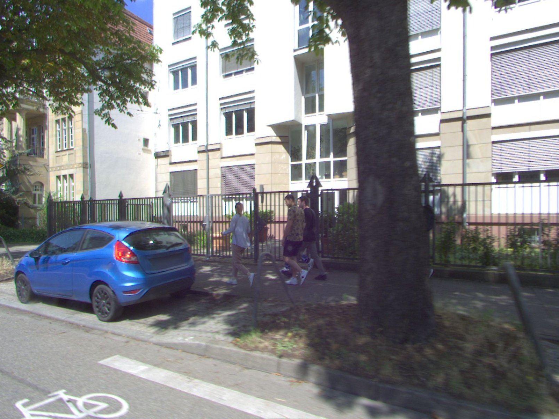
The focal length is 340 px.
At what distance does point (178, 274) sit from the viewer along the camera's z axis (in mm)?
5743

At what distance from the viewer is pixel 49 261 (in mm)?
5932

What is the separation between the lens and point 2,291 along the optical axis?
24.5ft

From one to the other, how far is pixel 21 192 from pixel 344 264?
85.4ft

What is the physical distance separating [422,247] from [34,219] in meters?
29.2

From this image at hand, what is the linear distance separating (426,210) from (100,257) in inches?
185

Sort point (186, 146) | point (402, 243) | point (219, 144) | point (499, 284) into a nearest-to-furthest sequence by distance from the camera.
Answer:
point (402, 243), point (499, 284), point (219, 144), point (186, 146)

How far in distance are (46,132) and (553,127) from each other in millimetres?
30957

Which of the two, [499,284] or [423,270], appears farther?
[499,284]

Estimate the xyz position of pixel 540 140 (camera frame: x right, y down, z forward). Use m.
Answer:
(8.57, -2.18, 11.34)

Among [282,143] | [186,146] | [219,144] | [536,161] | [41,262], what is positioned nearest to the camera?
[41,262]

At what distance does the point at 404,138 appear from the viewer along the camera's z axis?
3.52 m

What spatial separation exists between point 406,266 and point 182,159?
1776 cm

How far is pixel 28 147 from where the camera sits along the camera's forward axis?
25.2 metres

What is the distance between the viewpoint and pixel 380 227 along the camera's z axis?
3.56 meters

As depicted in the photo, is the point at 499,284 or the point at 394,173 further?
the point at 499,284

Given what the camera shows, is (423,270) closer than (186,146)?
Yes

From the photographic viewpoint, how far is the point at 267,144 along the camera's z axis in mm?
16476

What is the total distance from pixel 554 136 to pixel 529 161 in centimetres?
97

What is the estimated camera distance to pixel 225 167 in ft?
58.5

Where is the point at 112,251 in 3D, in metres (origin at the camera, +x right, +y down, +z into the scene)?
(-2.58, 0.62, 5.29)

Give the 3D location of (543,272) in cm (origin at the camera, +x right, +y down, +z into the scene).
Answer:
(596, 136, 772)

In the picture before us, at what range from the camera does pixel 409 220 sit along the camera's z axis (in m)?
3.48
